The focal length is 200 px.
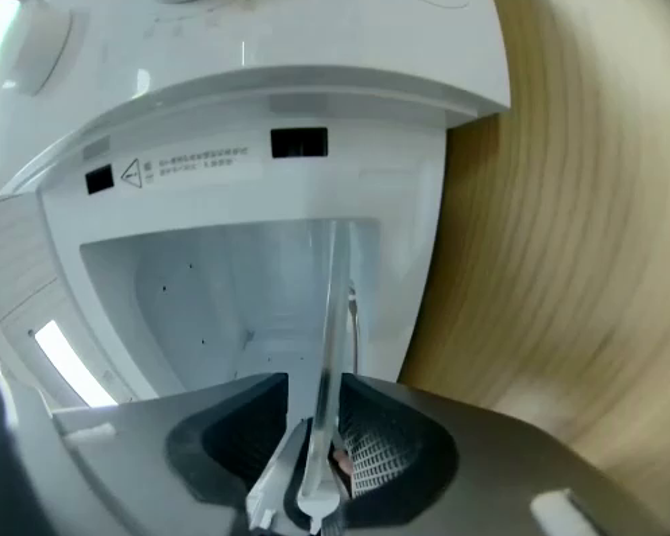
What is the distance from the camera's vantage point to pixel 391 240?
0.090 meters

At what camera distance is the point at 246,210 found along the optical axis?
0.251 ft

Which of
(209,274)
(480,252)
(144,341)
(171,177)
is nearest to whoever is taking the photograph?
(171,177)

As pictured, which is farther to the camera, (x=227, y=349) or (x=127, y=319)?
(x=227, y=349)

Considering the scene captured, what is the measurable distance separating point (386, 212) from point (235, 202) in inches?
2.46

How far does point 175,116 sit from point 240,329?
377 mm

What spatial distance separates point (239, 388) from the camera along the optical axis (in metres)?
0.071

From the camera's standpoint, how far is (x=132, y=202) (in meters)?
0.065

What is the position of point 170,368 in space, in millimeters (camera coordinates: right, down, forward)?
(-157, 96, 147)

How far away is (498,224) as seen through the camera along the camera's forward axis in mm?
76

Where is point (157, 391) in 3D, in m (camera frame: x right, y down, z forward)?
(-0.151, 0.106, 0.119)

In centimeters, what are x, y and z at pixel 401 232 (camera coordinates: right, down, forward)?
(3.0, -1.6, 8.9)

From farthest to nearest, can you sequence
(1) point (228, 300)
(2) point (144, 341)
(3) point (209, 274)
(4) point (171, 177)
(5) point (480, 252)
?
(1) point (228, 300) → (3) point (209, 274) → (2) point (144, 341) → (5) point (480, 252) → (4) point (171, 177)

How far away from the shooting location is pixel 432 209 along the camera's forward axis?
0.087m

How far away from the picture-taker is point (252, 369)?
32.5cm

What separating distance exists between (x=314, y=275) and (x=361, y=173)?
1.054 feet

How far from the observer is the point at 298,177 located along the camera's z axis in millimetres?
75

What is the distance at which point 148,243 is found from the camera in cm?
14.0

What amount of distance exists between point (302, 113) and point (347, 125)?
1.7cm

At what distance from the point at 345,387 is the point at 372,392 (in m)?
0.017

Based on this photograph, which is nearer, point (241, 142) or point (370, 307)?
point (241, 142)

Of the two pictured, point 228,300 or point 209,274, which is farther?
point 228,300

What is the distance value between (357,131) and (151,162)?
8.5 cm
